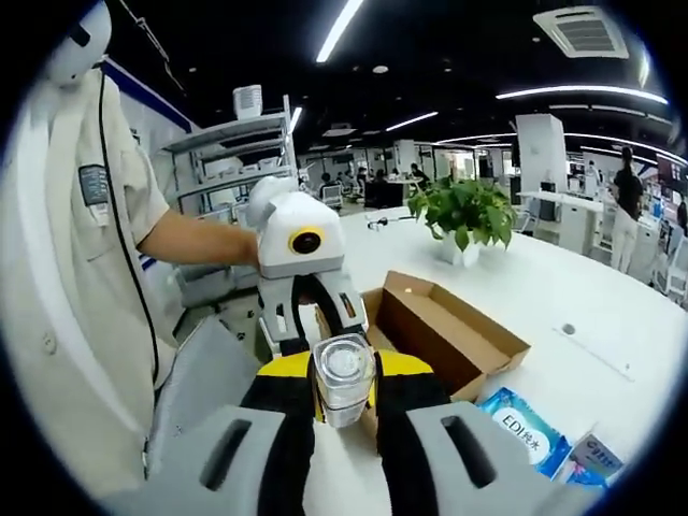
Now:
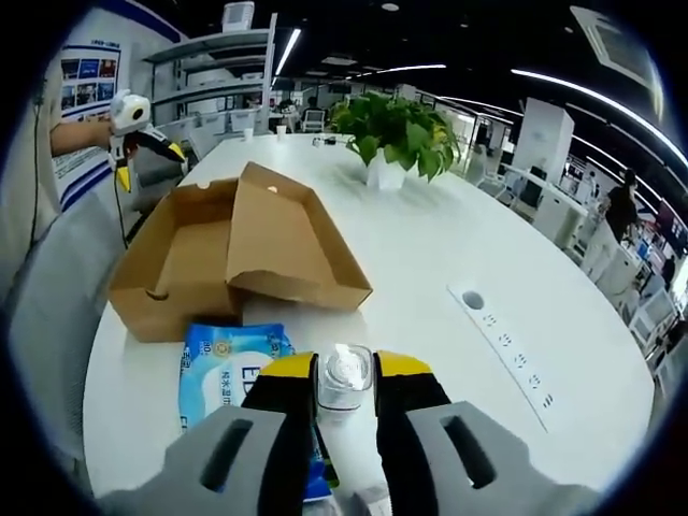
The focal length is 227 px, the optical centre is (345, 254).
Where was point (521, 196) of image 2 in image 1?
[540, 215]
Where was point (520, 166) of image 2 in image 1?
[531, 187]
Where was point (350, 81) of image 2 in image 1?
[351, 148]
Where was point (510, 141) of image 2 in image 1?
[513, 165]
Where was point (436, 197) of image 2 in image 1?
[502, 257]
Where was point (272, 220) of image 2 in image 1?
[441, 321]
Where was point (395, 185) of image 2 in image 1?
[474, 258]
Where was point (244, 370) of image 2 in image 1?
[504, 422]
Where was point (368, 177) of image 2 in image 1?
[453, 258]
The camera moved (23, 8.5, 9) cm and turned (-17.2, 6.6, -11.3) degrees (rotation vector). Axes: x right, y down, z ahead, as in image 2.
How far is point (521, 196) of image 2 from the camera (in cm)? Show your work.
In image 1: (540, 215)
Lens distortion: too large to triangulate
Depth ≈ 333.4 cm
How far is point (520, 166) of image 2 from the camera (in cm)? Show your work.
In image 1: (531, 187)
Lens distortion: too large to triangulate
Depth ≈ 366.3 cm
